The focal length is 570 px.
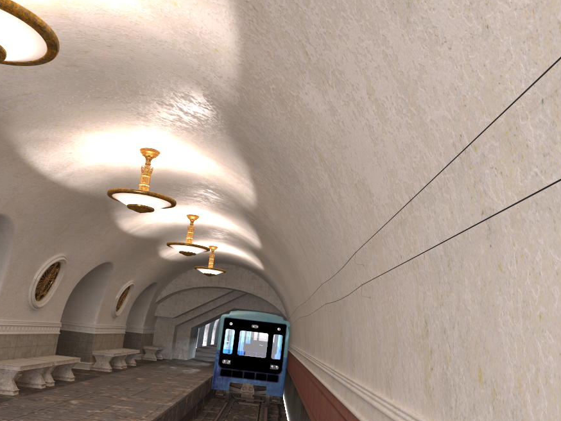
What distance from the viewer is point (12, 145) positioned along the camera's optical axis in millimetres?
7386

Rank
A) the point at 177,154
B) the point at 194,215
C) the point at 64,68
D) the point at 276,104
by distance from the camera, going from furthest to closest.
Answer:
the point at 194,215 → the point at 177,154 → the point at 64,68 → the point at 276,104

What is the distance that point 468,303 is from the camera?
2045 mm

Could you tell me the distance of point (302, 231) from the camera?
710 cm

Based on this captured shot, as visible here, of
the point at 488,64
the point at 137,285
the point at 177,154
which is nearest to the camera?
the point at 488,64

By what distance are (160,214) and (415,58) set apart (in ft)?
37.4

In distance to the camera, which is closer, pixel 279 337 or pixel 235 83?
pixel 235 83

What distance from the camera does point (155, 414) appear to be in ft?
30.9

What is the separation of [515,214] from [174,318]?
76.1ft

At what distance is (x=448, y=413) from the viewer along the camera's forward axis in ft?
7.45

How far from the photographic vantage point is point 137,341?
21418 millimetres

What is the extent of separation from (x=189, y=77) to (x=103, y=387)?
28.7ft

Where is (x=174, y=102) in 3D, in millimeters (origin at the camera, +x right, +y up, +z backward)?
(-1175, 1202, -6364)

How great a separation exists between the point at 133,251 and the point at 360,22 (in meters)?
13.7

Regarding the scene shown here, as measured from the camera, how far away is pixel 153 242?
15.7 meters

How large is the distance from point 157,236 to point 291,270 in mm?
5405

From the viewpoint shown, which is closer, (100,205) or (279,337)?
(100,205)

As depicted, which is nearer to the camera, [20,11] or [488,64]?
[488,64]

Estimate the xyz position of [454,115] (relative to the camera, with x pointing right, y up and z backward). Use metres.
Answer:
(0.58, 0.31, -1.89)

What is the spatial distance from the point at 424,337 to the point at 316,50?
5.17ft

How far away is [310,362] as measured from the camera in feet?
32.2

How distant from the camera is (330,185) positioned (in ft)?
14.4

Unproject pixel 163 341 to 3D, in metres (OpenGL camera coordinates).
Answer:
(-4.88, -5.44, -23.57)
